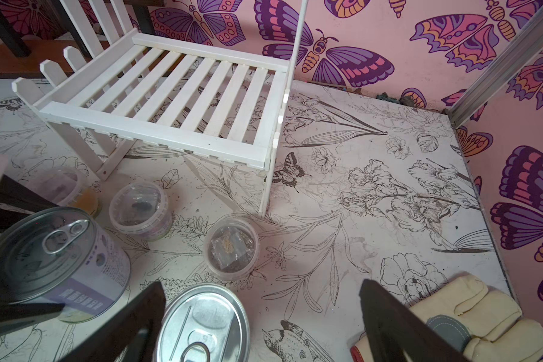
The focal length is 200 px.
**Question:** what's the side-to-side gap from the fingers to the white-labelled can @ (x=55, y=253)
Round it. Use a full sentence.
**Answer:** The arm's lateral step to align the jaws with the white-labelled can @ (x=55, y=253) is 0.17 m left.

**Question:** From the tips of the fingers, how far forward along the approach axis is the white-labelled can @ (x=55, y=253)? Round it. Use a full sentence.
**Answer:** Measured along the approach axis, the fingertips are short of the white-labelled can @ (x=55, y=253) by 0.06 m.

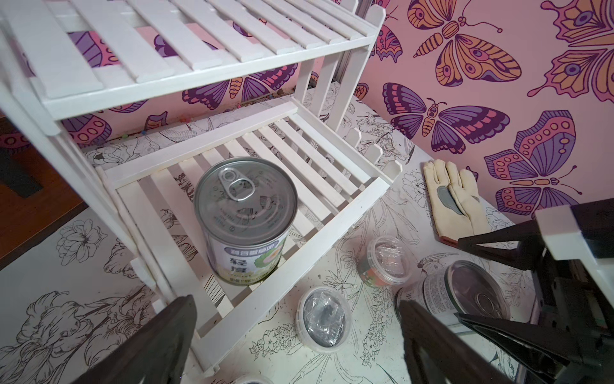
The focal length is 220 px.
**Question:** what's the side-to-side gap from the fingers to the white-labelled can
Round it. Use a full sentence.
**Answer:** The arm's lateral step to align the jaws with the white-labelled can is 0.04 m left.

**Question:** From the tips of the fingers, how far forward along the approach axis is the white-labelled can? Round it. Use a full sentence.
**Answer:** Measured along the approach axis, the fingertips are short of the white-labelled can by 0.07 m.

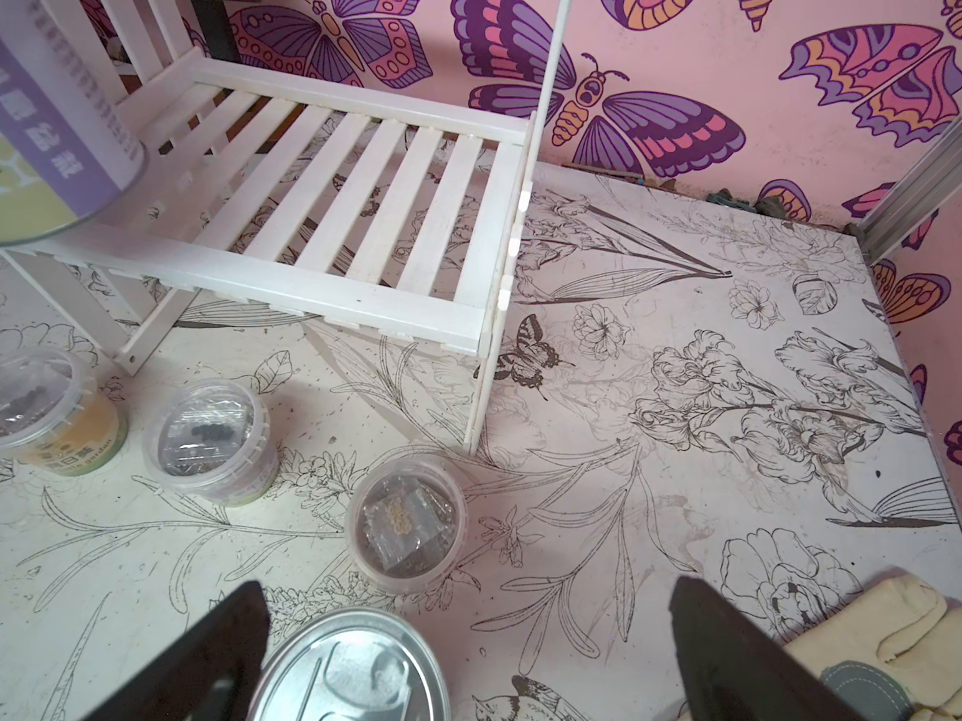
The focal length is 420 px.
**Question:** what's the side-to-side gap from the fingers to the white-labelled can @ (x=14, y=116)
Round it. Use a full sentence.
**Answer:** The arm's lateral step to align the jaws with the white-labelled can @ (x=14, y=116) is 0.15 m left.

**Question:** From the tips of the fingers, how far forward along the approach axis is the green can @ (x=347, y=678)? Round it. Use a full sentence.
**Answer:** Measured along the approach axis, the fingertips are short of the green can @ (x=347, y=678) by 0.03 m.

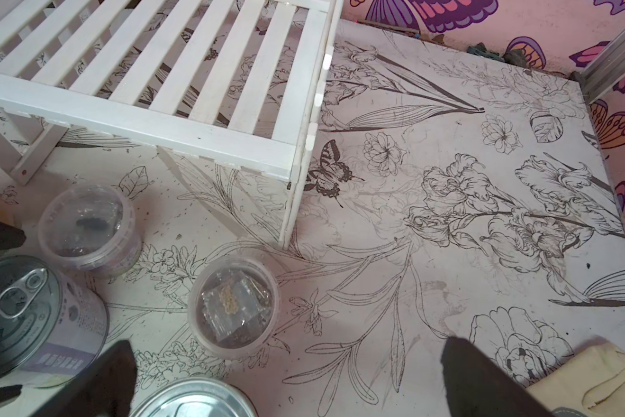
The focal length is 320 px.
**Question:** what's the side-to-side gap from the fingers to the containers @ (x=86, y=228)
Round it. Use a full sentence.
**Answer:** The arm's lateral step to align the jaws with the containers @ (x=86, y=228) is 0.17 m left.

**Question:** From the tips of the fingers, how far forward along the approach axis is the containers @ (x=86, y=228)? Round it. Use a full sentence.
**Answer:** Measured along the approach axis, the fingertips are short of the containers @ (x=86, y=228) by 0.15 m.

